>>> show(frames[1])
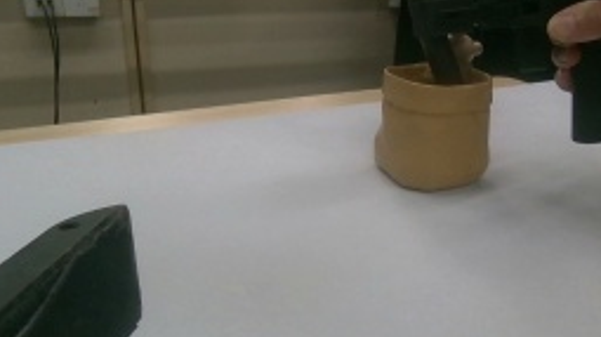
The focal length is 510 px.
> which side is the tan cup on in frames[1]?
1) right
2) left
1
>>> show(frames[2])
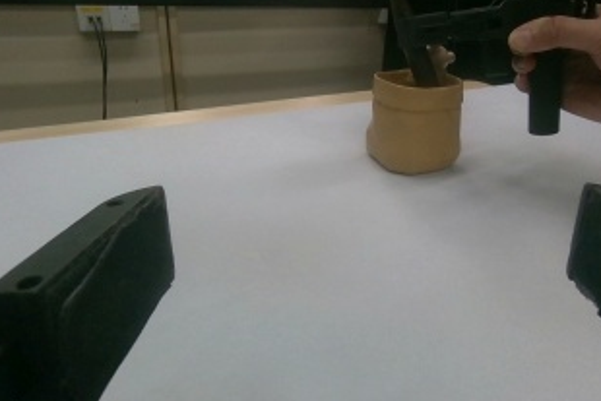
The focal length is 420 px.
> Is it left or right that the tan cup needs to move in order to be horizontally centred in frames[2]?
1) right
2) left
2
